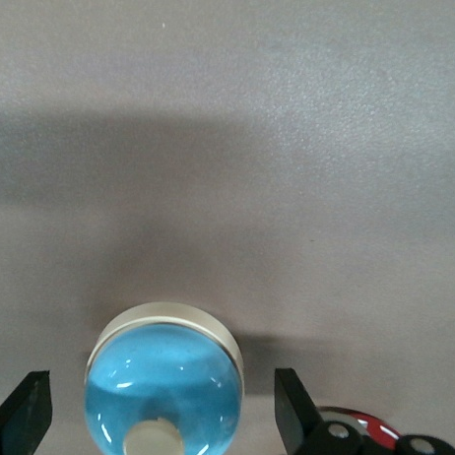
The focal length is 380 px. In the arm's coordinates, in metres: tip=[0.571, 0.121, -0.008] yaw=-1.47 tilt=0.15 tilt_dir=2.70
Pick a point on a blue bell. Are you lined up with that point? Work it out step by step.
Blue bell: at (163, 388)
Going straight down, the gripper lands at: (162, 376)
Gap right in the image ~ 0.006 m
Gap up in the image ~ 0.019 m, after correcting for the viewing angle (in raw pixels, the point is below the landing spot)
Image right, in the arm's axes = (cos(yaw), sin(yaw)) = (cos(-1.47), sin(-1.47)) = (0.101, -0.995)
Image up, in the arm's axes = (-sin(yaw), cos(yaw)) = (0.995, 0.101)
Move = gap right * image right + gap up * image up = 0.006 * (0.101, -0.995) + 0.019 * (0.995, 0.101) = (0.020, -0.004) m
New position = tip + move = (0.571, 0.121) + (0.020, -0.004) = (0.591, 0.117) m
Length of the move = sqrt(0.020**2 + (-0.004)**2) = 0.02040 m
Lined up (within 0.02 m)? 0.02040 >= 0.02, so no
